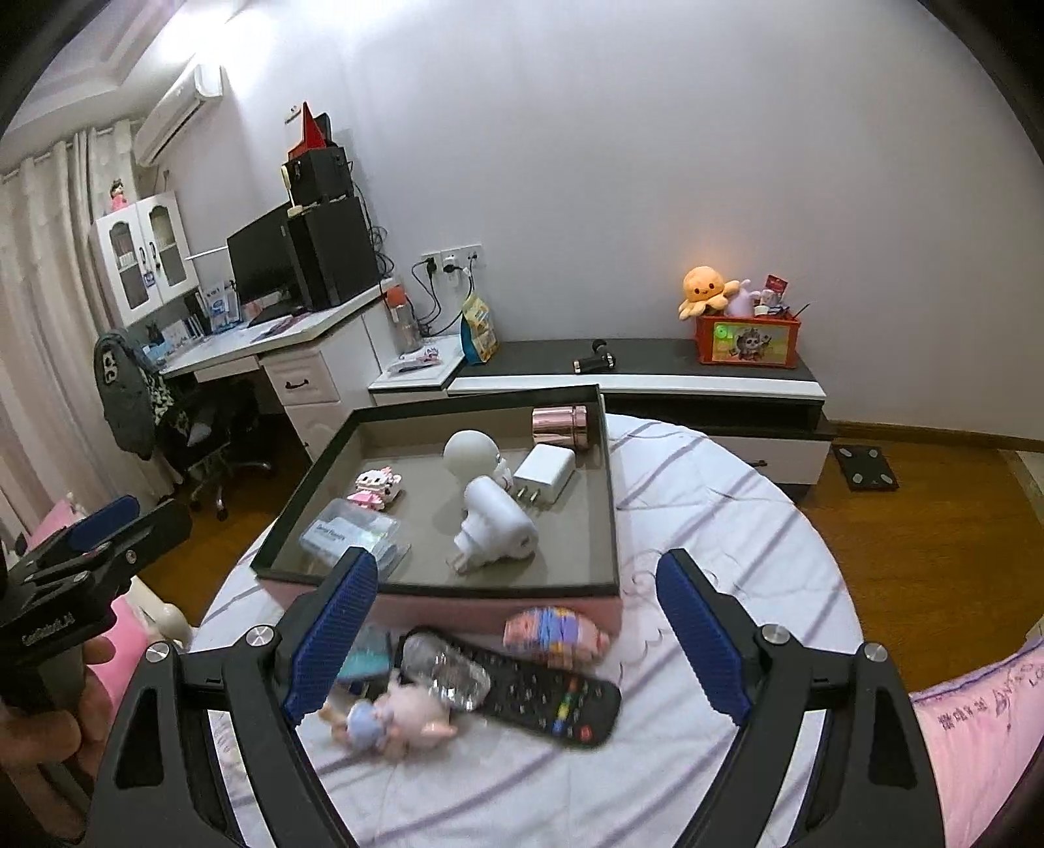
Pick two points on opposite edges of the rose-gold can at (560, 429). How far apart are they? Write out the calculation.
Real size ≈ 5.3 cm
Edge pixels: (531, 432), (588, 427)
Apparent size = √((588 - 531)² + (432 - 427)²) = 57 px
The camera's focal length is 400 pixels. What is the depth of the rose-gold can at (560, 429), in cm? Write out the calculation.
Depth = focal length × real size / apparent size = 400 × 5.3 / 57 = 37.2 cm
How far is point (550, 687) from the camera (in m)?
0.207
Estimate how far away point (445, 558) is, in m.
0.312
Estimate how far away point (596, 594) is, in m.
0.212
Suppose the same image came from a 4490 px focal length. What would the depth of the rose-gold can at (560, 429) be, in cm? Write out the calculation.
Depth = focal length × real size / apparent size = 4490 × 5.3 / 57 = 417.5 cm
